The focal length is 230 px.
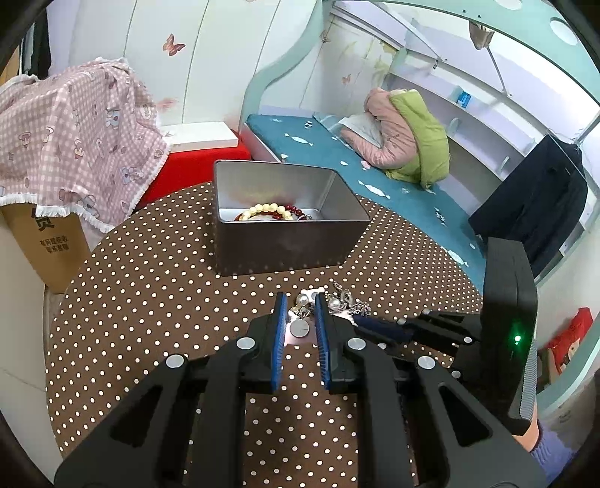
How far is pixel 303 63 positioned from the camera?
117.7 centimetres

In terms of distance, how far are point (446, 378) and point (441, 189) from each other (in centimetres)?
180.1

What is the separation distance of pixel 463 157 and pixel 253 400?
1.785m

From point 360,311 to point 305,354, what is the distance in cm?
7.3

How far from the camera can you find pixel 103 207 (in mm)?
500

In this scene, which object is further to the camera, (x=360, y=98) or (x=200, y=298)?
(x=360, y=98)

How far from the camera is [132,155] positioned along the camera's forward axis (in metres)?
0.764

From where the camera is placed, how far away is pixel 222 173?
0.734 feet

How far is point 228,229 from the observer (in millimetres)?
163

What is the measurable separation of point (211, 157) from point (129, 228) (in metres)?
0.989

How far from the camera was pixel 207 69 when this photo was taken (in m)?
0.947

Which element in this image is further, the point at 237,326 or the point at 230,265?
the point at 230,265

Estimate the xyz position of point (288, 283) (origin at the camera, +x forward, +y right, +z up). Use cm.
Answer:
(22.2, -1.1, -4.1)

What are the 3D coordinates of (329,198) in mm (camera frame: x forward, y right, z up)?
(286, 38, 54)

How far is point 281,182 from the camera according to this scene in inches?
10.27

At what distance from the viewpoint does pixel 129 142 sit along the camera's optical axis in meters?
0.726

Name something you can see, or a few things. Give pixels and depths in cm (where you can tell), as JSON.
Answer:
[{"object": "rectangular metal tin", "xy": [285, 240], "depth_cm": 19.5}, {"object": "small disc", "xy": [299, 329]}, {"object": "cream-and-red beaded bracelet", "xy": [268, 212]}]

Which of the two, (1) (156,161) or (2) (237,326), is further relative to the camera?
(1) (156,161)
